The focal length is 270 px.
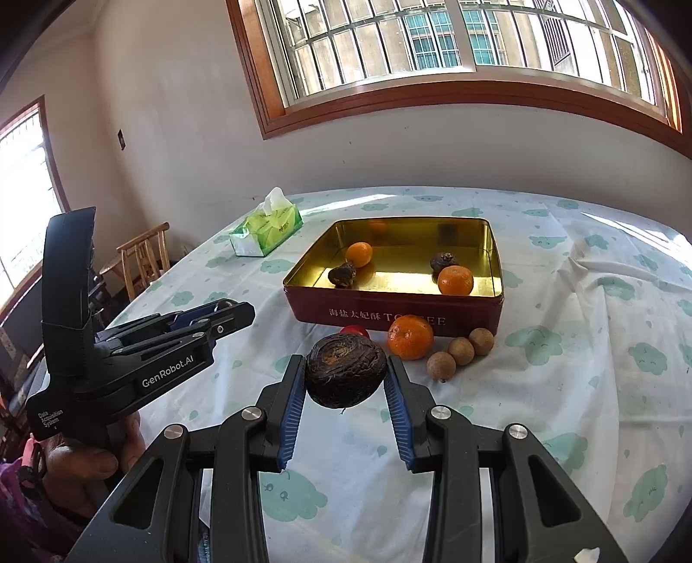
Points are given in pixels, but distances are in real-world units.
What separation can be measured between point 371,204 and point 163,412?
1.824 ft

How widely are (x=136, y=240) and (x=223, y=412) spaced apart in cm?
131.9

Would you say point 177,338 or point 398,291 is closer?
point 177,338

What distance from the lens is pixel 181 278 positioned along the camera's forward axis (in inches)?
20.25

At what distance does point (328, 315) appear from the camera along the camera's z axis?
0.952 ft

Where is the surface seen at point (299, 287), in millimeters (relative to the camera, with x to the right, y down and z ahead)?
(-49, -7, 281)

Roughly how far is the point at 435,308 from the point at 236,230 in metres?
0.42

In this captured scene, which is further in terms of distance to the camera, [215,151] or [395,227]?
[215,151]

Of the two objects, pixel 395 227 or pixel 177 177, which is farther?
pixel 177 177

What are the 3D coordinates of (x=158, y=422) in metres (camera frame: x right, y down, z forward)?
(-0.213, 0.146, 0.223)

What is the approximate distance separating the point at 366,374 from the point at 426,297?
0.14 m

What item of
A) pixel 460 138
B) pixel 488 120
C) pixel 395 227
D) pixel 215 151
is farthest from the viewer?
pixel 215 151

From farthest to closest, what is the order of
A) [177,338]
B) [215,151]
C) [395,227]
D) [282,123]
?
[215,151], [282,123], [395,227], [177,338]

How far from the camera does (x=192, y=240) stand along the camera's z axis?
5.557 feet

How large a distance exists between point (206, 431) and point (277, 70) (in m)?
1.18

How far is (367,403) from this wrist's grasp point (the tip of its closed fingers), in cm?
9.9

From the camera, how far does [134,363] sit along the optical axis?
95 mm

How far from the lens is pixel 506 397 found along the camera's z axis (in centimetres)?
17.8

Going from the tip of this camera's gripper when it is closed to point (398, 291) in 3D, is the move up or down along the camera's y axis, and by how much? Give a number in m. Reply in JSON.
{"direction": "up", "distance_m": 0.041}

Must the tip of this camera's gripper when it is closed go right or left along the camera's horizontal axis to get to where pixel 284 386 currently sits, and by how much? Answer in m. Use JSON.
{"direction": "left", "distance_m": 0.024}

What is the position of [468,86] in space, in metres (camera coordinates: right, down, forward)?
(0.313, -0.529, 0.467)

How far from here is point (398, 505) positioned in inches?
5.38

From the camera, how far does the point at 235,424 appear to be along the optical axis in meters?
0.07

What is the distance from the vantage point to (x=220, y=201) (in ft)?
4.10

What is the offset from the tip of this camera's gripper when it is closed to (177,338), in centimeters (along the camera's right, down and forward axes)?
(-9.7, -1.2, 0.1)

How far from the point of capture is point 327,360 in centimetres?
11.1

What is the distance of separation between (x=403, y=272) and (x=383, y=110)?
577 mm
